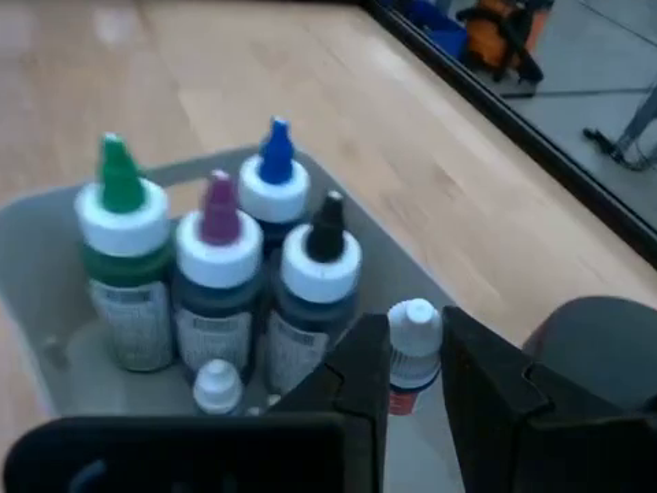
Q: Going by depth from the camera, is the white-capped bottle at (412,355) the nearer one relative to the spot at pixel (587,141)? (Y/N)
A: Y
Q: How far into the scene is the spot at pixel (92,395), counting from the camera?
A: The photo places the spot at pixel (92,395) at a depth of 20.8 centimetres.
Q: the depth at the spot at pixel (204,303)?
A: Relative to the camera, the spot at pixel (204,303) sits at a depth of 16.0 centimetres.
